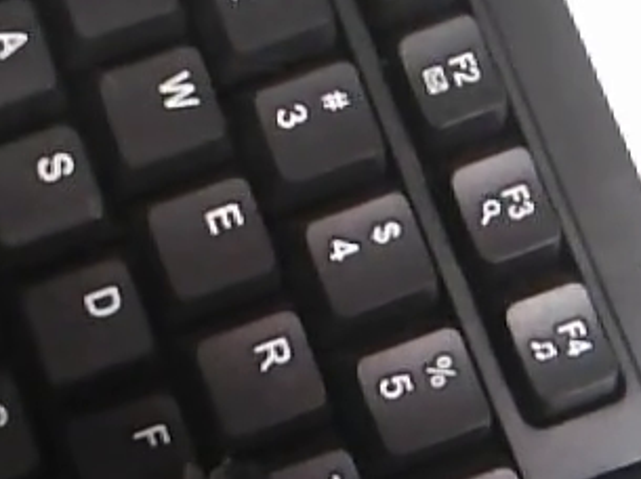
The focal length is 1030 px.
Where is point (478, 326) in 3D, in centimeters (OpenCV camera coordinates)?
(2.1, 1.2, 14.3)

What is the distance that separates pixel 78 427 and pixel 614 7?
4.32 inches

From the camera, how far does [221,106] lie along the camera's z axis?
14.4 cm

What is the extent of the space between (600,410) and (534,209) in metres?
0.028

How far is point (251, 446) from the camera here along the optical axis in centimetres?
13.5

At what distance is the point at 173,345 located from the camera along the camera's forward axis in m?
0.138

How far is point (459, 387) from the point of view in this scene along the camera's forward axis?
0.139m

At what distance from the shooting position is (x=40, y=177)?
0.138m

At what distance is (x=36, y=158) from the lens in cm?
13.8

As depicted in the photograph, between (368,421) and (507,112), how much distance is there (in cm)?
4.7

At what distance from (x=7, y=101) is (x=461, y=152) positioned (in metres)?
0.062

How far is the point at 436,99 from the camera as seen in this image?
0.475 feet

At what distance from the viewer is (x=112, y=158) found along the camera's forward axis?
14.0 cm

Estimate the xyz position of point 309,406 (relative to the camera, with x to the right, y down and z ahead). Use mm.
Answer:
(-1, 22, 136)

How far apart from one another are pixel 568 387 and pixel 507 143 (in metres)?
0.034

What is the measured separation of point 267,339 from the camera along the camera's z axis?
137 millimetres

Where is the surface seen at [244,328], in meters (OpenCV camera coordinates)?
(-0.010, 0.012, 0.137)

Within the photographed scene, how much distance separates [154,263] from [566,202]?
0.186 feet
